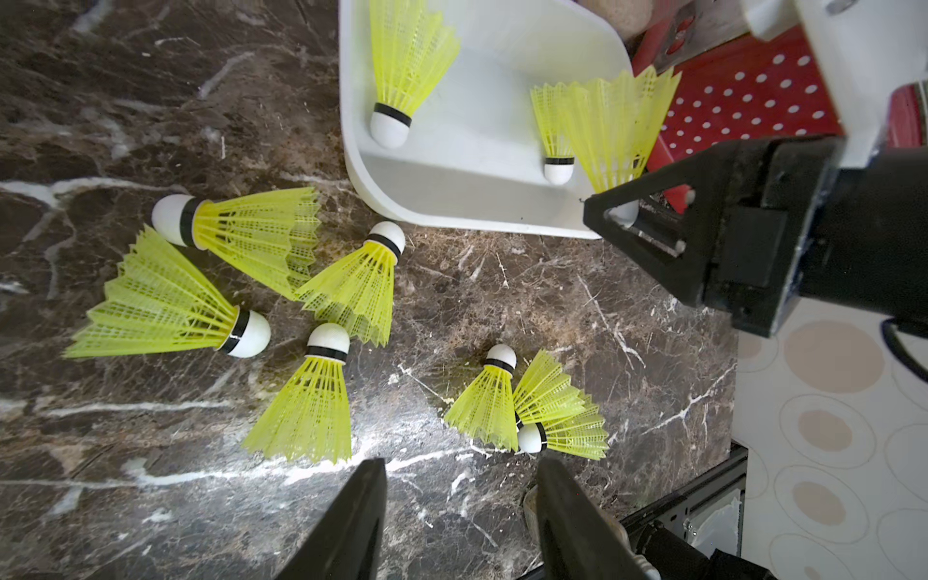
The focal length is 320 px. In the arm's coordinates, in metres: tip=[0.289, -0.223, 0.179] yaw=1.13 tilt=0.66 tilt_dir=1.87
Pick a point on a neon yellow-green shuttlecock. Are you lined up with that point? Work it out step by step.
Neon yellow-green shuttlecock: pixel (481, 413)
Where the gripper would land if it went straight down: (346, 353)
Offset right in the image ≈ 0.091 m
Offset up in the image ≈ -0.047 m
Image right, in the arm's axes = (cos(yaw), sin(yaw)) = (cos(1.13), sin(1.13)) = (0.427, 0.904)
Image up, in the arm's axes = (-sin(yaw), cos(yaw)) = (-0.904, 0.427)
Move = offset right · image right + offset up · image up = 0.091 · (0.427, 0.904) + (-0.047) · (-0.904, 0.427) = (0.081, 0.062) m
Goal = tip + move = (0.289, -0.223) + (0.081, 0.062) = (0.370, -0.161) m
Length of the move = √(0.081² + 0.062²) = 0.102 m
Lined up (within 0.02 m)? 0.102 ≥ 0.02, so no
